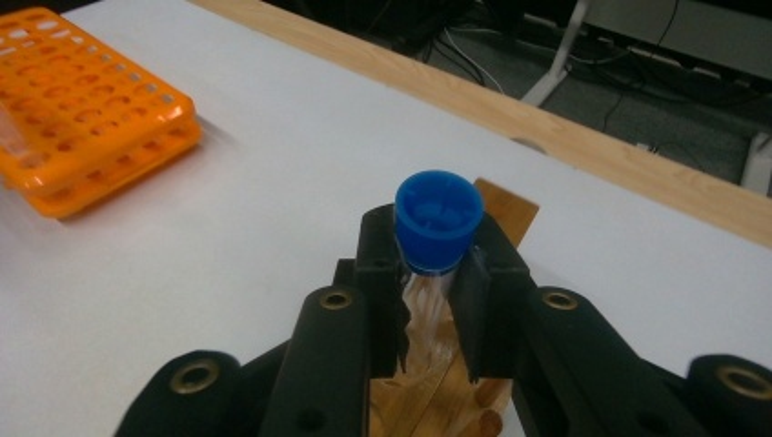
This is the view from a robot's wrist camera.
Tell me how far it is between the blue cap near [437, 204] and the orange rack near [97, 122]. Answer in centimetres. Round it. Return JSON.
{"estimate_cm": 30}
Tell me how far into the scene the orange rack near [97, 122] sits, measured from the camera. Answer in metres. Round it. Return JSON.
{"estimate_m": 0.28}
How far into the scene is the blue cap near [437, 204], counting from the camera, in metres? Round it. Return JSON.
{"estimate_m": 0.09}
